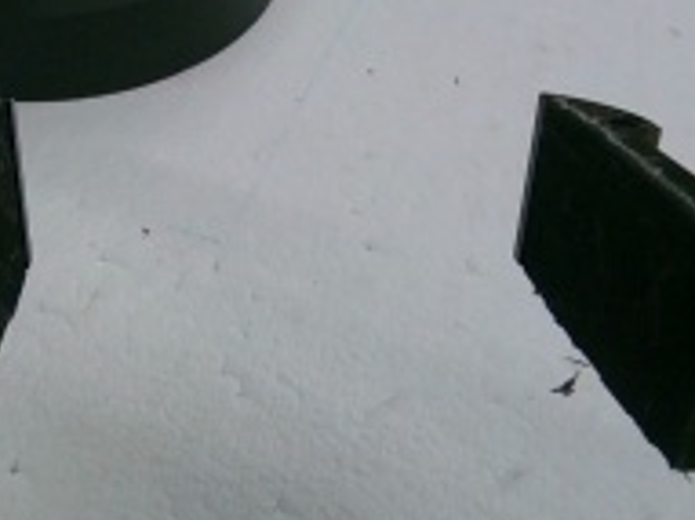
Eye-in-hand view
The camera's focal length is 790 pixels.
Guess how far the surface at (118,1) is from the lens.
Approximately 10.0 inches.

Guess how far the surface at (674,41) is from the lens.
Approximately 10.4 inches.

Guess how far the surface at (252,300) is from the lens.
Approximately 7.2 inches.

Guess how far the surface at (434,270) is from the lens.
Approximately 7.7 inches.

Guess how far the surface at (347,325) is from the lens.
Approximately 7.2 inches.

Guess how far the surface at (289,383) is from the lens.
Approximately 6.7 inches.

